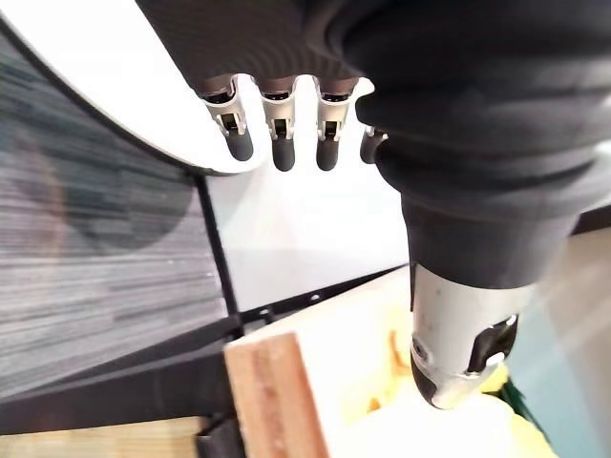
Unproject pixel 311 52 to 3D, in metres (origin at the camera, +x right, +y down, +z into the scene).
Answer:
(-0.001, -0.047, 0.073)

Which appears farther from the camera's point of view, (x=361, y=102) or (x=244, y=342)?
(x=244, y=342)

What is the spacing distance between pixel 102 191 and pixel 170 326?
0.407m

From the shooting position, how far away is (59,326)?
0.589 m

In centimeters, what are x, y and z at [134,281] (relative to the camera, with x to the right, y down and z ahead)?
(-47.2, 11.4, 75.7)

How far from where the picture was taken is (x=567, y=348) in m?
0.614

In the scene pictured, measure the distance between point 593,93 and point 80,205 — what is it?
90.9cm

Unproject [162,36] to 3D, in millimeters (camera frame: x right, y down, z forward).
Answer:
(-40, -53, 75)

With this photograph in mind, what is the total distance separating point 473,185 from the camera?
0.063 metres

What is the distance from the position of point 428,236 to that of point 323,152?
0.113 m

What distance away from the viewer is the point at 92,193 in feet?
2.435

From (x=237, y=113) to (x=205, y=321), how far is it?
35.05 inches

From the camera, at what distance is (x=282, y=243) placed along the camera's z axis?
0.919 metres

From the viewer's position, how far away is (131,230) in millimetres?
800

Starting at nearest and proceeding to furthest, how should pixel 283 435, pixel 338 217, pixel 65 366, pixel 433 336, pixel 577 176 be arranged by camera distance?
pixel 577 176 → pixel 433 336 → pixel 283 435 → pixel 65 366 → pixel 338 217

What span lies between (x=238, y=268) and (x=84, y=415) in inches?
30.10

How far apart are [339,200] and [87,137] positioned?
709mm

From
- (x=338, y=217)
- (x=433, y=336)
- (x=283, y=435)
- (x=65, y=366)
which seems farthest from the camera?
(x=338, y=217)

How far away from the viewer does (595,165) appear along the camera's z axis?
58 mm

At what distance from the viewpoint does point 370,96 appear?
6.8cm

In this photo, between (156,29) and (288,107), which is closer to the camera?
(156,29)

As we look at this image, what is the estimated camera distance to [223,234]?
1017 millimetres

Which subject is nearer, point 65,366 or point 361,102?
point 361,102
